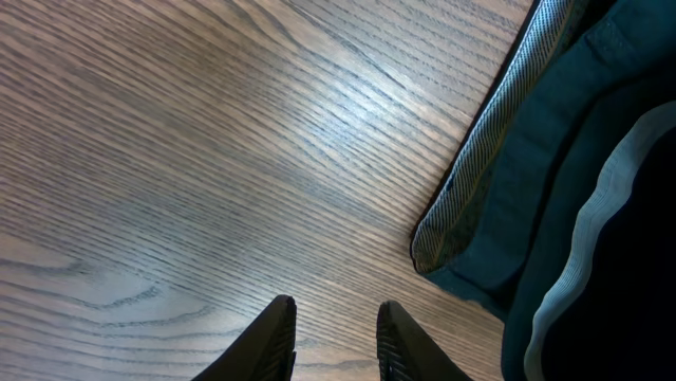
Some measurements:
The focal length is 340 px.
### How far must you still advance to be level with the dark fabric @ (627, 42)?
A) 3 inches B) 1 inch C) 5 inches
C

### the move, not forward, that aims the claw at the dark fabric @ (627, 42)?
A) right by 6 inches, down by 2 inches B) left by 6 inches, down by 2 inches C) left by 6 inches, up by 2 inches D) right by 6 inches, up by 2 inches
D

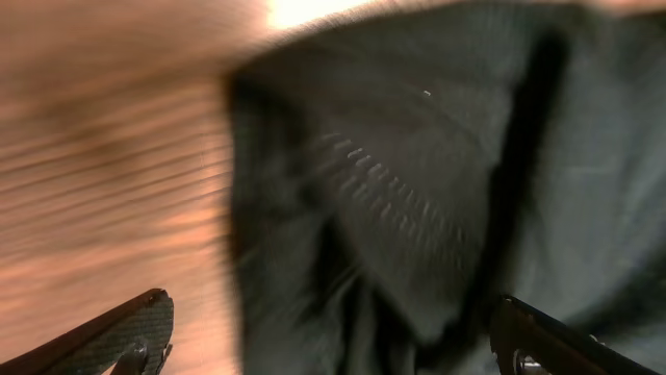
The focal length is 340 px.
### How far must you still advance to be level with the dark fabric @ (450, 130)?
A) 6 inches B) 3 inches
B

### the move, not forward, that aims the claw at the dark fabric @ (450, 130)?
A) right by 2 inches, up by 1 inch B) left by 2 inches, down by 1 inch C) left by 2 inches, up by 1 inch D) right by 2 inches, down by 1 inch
A

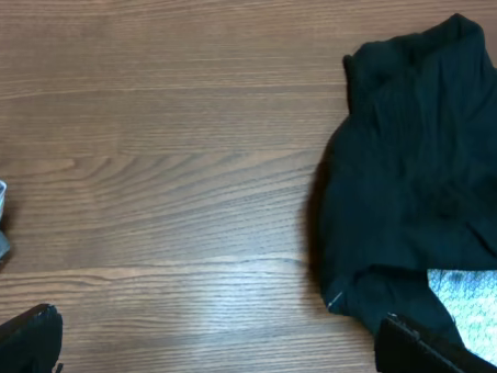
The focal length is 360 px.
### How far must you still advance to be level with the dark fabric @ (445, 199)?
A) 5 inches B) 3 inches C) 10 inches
C

